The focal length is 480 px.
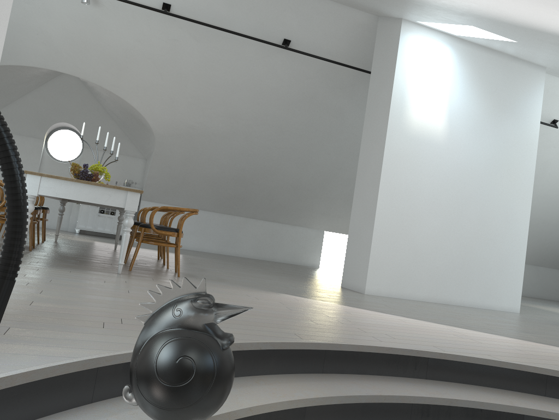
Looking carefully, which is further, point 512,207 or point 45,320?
point 512,207

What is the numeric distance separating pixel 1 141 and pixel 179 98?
822 centimetres

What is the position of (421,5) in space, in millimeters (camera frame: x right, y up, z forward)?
(1490, 1998, 5091)

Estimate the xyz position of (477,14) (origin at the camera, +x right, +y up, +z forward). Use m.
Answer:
(1.90, 1.73, 4.63)

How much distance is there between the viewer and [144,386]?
1.43 meters

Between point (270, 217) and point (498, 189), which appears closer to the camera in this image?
point (498, 189)

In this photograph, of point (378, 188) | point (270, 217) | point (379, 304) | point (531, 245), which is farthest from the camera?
point (531, 245)

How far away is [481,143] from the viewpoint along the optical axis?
714 cm

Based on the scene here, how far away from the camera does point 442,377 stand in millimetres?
3044

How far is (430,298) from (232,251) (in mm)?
5339

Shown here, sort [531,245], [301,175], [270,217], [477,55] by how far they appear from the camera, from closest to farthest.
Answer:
[477,55]
[301,175]
[270,217]
[531,245]

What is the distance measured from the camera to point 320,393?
7.89 ft

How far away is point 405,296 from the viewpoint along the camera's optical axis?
6.62 metres

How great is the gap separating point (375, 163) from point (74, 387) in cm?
552

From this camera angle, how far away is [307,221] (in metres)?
11.5

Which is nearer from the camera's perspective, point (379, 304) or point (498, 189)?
point (379, 304)

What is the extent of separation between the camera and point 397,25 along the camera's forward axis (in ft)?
22.5

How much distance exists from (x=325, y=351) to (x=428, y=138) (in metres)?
4.75

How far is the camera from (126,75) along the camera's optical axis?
793 cm

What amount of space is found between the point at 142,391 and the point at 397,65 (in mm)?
6120

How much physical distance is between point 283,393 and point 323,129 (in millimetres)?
7271

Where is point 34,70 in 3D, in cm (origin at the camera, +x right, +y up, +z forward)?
(-421, 213, 830)

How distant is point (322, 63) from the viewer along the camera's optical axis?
8044mm
